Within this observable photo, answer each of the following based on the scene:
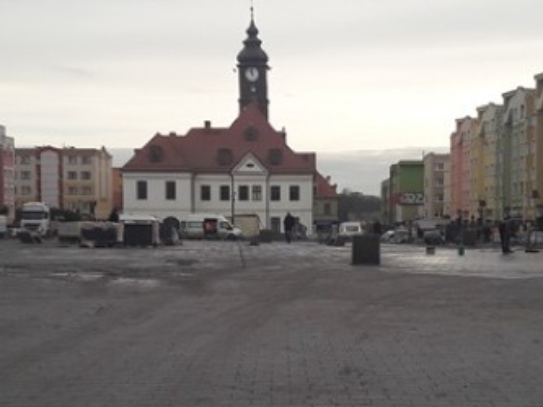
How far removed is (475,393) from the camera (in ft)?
27.8

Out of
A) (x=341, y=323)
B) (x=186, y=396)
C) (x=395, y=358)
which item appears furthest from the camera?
(x=341, y=323)

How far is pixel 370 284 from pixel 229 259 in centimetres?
1326

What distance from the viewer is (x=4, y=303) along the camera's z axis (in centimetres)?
1695

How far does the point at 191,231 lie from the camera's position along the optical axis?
74.9 metres

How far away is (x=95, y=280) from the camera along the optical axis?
22.5 m

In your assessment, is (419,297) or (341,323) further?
(419,297)

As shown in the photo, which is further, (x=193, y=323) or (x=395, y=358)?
(x=193, y=323)

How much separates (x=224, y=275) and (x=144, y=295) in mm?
6047

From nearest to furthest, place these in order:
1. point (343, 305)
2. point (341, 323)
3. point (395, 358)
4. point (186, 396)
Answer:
point (186, 396), point (395, 358), point (341, 323), point (343, 305)

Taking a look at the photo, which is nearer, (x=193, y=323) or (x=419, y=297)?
(x=193, y=323)

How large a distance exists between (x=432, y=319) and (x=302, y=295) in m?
4.88

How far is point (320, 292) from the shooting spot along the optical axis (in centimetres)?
1952

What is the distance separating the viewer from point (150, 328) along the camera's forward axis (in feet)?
43.9

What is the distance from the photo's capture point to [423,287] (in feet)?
66.2

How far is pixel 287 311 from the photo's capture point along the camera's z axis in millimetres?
15654

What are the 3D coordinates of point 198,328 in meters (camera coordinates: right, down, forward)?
(-1.01, 1.72, 13.41)

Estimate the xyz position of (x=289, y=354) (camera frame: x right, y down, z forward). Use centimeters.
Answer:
(20, 170, 1095)

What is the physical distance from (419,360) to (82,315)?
656cm

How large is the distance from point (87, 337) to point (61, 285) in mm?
8914

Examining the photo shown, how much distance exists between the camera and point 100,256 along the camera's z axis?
3504 centimetres

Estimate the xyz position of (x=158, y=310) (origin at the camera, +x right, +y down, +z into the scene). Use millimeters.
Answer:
(-1826, 1741, 15867)

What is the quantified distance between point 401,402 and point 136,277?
16320mm
